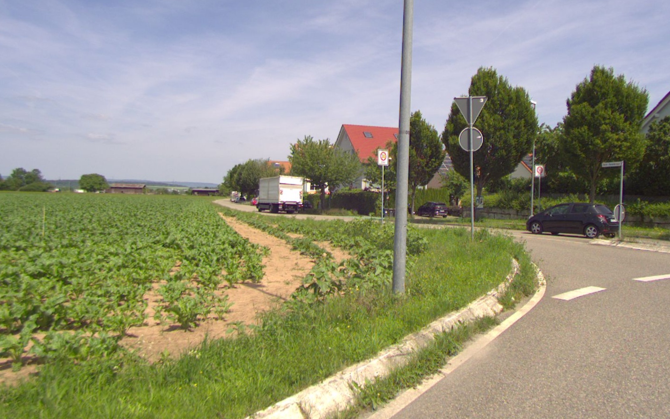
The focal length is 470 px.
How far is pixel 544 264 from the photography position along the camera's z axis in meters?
9.82

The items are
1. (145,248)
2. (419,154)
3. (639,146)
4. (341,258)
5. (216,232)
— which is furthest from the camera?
(419,154)

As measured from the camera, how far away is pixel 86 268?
888 centimetres

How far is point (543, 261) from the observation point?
1036 cm

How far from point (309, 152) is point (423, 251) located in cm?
3509

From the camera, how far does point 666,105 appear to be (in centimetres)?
3541

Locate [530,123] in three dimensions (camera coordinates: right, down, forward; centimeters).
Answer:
(1224, -517, 2885)

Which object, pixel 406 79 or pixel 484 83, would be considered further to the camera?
pixel 484 83

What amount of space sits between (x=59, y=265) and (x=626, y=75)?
25.9 meters

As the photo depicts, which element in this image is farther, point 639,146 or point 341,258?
point 639,146

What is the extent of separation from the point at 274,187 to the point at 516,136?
25.3m

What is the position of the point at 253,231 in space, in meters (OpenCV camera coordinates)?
(-4.52, 1.13, 25.92)

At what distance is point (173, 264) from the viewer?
10402 mm

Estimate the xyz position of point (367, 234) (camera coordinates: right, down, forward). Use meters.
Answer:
(1.26, 0.92, 18.25)

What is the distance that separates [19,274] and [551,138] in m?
32.7

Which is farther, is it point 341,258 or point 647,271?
point 341,258

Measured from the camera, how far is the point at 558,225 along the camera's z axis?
2044 cm

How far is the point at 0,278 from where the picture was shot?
26.2 feet

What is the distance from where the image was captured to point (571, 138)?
24.0 m

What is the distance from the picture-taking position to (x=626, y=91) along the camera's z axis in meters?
23.1

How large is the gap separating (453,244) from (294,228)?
45.5 feet

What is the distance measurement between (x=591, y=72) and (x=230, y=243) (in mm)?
21271

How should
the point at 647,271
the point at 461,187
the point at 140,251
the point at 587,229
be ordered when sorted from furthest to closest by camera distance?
the point at 461,187, the point at 587,229, the point at 140,251, the point at 647,271
